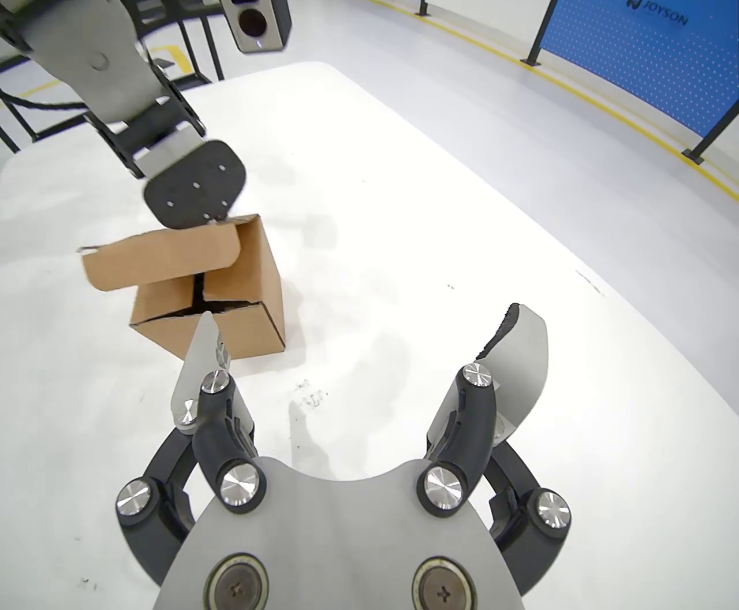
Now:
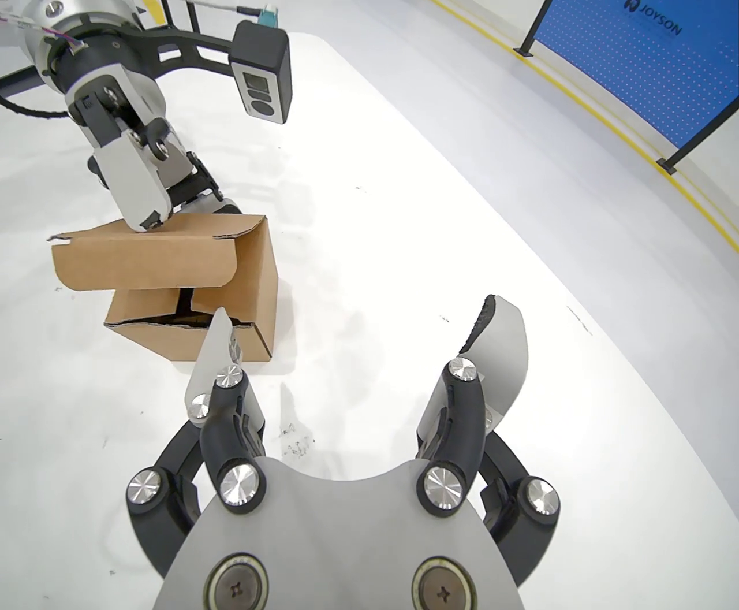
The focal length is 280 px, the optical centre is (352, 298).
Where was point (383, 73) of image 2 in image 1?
[393, 98]
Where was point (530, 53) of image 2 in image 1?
[537, 62]
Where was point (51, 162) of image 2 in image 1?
[92, 188]
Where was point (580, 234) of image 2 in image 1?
[608, 233]
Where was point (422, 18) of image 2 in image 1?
[427, 43]
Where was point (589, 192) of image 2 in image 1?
[614, 189]
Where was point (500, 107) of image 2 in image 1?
[511, 117]
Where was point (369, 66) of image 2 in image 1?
[379, 93]
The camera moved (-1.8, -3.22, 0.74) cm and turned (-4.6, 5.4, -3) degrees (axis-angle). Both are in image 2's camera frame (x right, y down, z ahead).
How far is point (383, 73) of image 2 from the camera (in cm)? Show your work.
Match in image 1: (393, 98)
Lens distortion: too large to triangulate
Depth by eye: about 175.5 cm
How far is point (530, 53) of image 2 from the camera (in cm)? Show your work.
Match in image 1: (537, 62)
Lens distortion: too large to triangulate
Depth by eye: about 210.3 cm
